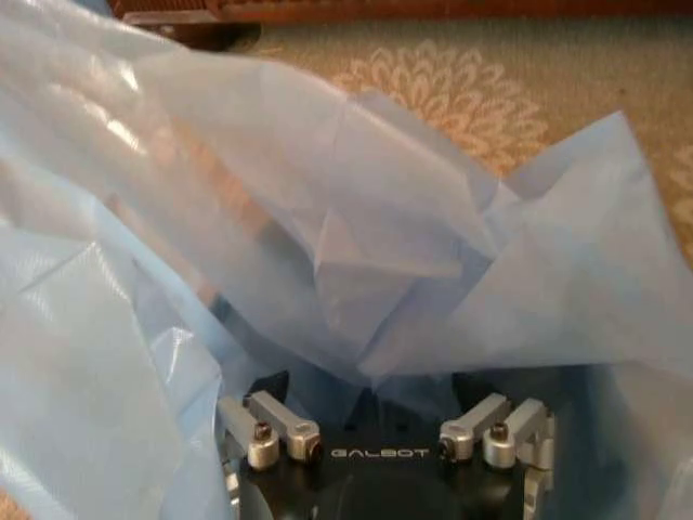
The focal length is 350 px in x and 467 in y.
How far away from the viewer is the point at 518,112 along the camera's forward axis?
59.6 cm

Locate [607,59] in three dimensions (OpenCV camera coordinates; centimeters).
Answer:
(45.5, -27.5, 61.6)

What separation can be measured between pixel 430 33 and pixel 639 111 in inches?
15.01

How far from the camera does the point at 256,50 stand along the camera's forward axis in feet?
2.658

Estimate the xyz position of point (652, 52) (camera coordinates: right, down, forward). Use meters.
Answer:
(0.524, -0.279, 0.606)

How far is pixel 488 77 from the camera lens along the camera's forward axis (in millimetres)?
643

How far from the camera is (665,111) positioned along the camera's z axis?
54.9 centimetres

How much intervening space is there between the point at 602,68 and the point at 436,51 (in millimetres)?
288

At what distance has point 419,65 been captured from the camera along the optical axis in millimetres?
685

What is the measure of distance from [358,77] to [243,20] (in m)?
0.249

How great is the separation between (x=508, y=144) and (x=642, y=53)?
28.6 centimetres

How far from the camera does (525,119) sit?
0.586 m

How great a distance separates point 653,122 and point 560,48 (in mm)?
191

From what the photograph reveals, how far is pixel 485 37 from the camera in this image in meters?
0.692

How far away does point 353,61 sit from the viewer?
2.378 ft

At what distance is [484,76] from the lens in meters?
0.645

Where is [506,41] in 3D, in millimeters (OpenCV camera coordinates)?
(302, -327, 677)
